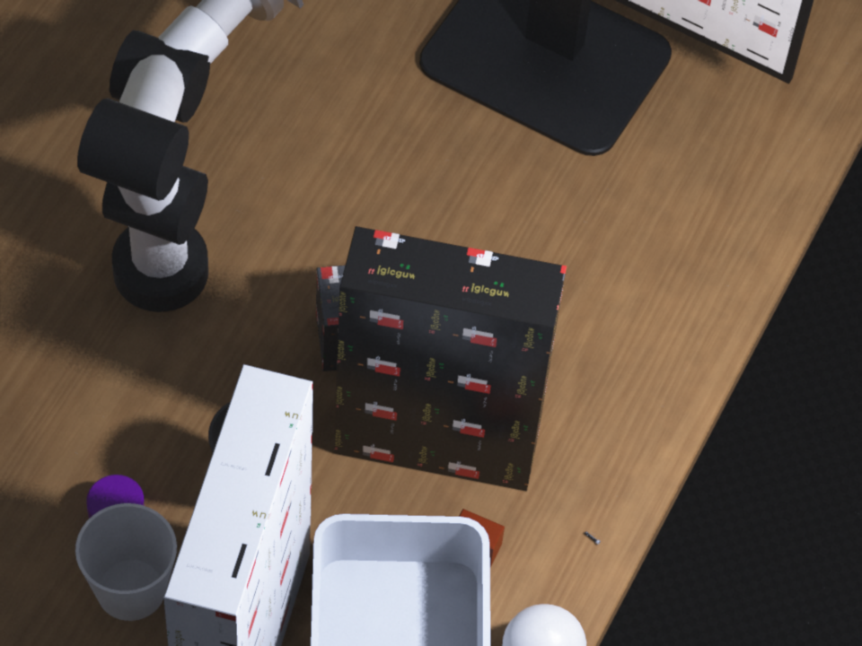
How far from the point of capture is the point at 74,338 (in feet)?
8.356

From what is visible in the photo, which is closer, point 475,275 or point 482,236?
point 475,275

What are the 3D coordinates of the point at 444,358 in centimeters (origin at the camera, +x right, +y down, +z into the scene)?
(1.2, 3.0, 230.9)

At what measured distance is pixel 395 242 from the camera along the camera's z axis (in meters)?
2.267

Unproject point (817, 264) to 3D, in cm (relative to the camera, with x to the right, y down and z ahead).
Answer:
(53.4, -8.1, 372.2)

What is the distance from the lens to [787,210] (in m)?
2.659

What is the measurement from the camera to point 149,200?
240.6 centimetres

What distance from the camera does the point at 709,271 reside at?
2.618 m

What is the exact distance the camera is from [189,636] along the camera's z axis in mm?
2119

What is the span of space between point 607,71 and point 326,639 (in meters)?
0.684

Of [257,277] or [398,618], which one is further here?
[257,277]

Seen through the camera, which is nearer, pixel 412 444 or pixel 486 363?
pixel 486 363

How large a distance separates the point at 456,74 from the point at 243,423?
26.67 inches

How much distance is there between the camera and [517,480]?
247.0 cm

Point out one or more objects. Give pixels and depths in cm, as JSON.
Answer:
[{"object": "cup", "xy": [127, 559], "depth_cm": 242.6}]

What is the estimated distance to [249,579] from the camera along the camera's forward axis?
2.083 metres

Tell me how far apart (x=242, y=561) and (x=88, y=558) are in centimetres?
32.8

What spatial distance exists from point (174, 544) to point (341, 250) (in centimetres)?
39.6
